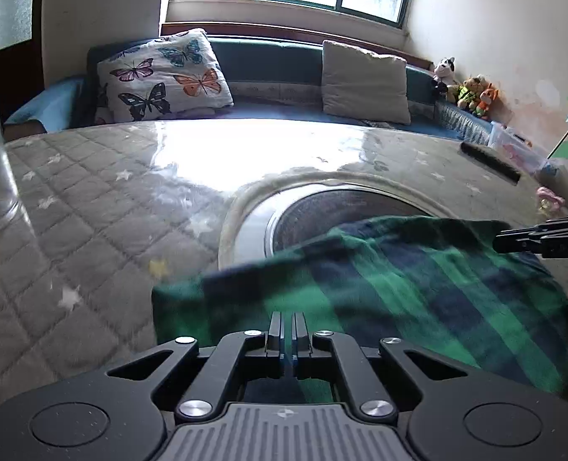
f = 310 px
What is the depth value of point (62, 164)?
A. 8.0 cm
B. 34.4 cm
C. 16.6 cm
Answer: B.
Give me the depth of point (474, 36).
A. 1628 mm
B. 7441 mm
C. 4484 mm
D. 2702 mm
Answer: A.
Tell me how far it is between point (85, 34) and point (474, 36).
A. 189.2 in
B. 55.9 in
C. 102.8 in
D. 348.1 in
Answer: C.
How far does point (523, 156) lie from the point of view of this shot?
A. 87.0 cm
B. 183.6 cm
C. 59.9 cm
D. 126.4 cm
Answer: D.
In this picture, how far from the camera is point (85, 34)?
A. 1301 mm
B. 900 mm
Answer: A.
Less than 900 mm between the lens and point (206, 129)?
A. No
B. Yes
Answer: B.
